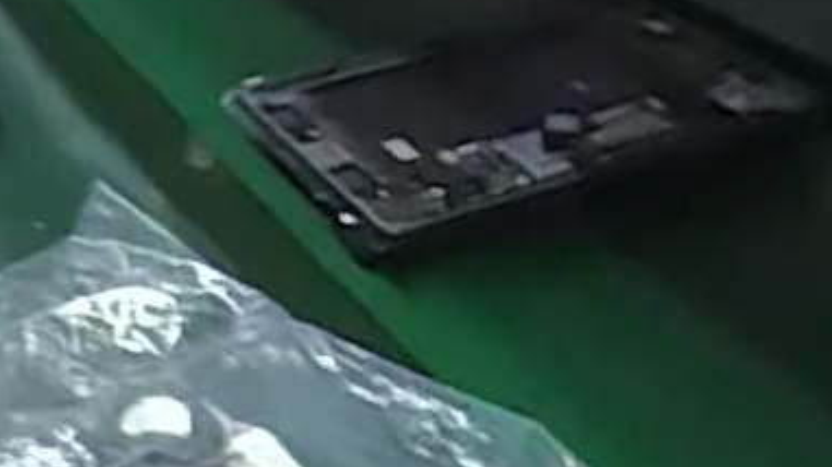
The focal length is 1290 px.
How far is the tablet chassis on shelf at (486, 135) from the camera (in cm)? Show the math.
Endpoints: (288, 176), (804, 81)
Physical size ~ 26.9 cm
Apparent size = sqrt((804 - 288)**2 + (176 - 81)**2) = 525 px
Depth = focal length * physical size / apparent size = 1290 * 26.9 / 525 = 66.1 cm
